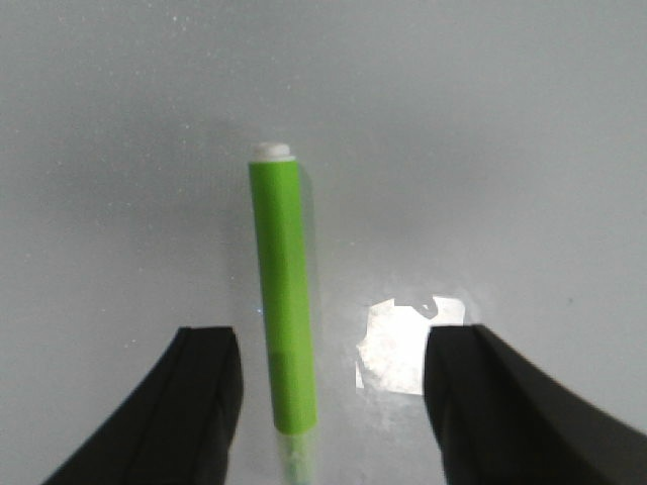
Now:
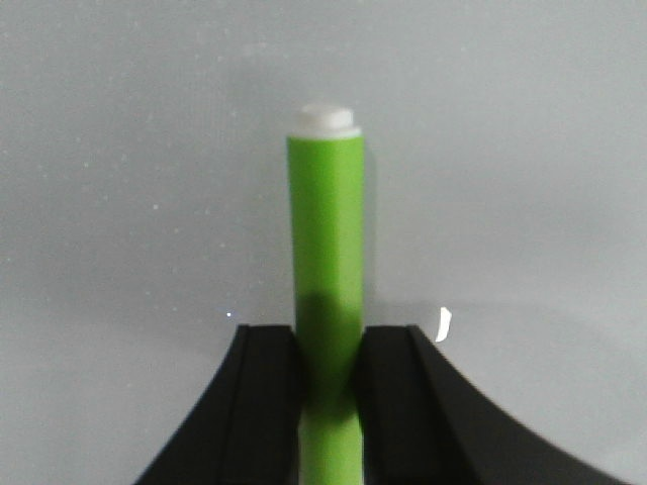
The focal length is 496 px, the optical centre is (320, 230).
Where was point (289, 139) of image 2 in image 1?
moved
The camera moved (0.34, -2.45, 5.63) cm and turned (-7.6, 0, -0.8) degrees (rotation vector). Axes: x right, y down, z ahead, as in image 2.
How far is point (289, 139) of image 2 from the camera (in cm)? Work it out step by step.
Same point in image 1: it moved, so can't triangulate
Depth by eye: about 9.4 cm
